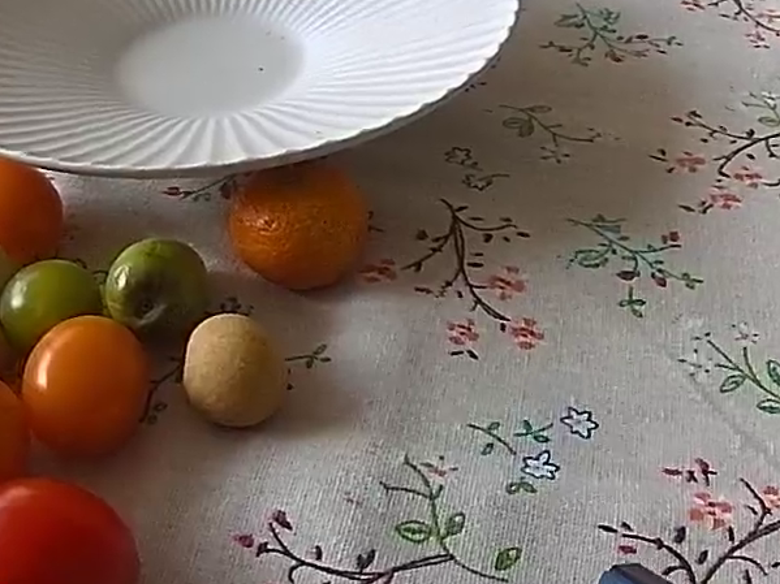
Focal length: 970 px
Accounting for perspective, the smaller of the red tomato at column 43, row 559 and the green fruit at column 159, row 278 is the green fruit.
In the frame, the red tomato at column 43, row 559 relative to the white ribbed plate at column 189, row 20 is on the left.
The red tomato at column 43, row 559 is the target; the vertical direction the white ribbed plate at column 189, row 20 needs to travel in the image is down.
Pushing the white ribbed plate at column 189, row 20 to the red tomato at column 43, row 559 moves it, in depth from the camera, closer
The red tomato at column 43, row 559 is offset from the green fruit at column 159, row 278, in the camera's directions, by 17 millimetres to the left, 59 millimetres down and 52 millimetres back.
